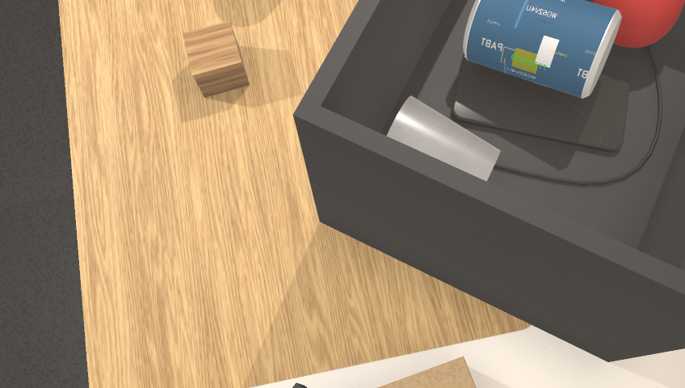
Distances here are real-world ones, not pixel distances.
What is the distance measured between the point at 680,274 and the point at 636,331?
103mm

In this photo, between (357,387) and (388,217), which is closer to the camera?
(388,217)

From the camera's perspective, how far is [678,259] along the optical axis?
0.445m

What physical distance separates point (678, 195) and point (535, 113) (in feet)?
0.442

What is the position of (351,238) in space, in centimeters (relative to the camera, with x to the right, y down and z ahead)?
(0.8, 3.8, 56.3)

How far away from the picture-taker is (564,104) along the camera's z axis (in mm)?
582

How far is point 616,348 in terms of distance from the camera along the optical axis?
476 mm

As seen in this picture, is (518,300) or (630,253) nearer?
(630,253)

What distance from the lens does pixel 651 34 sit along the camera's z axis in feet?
1.823

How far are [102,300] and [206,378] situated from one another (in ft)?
0.366

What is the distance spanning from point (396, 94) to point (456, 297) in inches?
7.16

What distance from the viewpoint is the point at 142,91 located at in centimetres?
61.3

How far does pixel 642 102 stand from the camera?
1.934ft

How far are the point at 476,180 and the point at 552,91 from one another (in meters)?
0.282

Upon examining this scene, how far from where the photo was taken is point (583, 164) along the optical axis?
57.3cm

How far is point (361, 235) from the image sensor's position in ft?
1.772

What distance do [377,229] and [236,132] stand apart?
17.9 centimetres

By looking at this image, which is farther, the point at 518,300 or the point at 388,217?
the point at 518,300

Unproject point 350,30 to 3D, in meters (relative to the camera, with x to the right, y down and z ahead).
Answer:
(0.004, -0.093, 0.374)

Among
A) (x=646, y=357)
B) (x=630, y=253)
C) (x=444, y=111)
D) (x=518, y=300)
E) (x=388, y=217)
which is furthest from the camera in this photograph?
(x=444, y=111)

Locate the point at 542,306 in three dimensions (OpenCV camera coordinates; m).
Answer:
(0.142, 0.080, 0.470)

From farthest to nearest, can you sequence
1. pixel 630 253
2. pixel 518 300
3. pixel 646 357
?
pixel 646 357, pixel 518 300, pixel 630 253

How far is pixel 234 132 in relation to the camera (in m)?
0.597
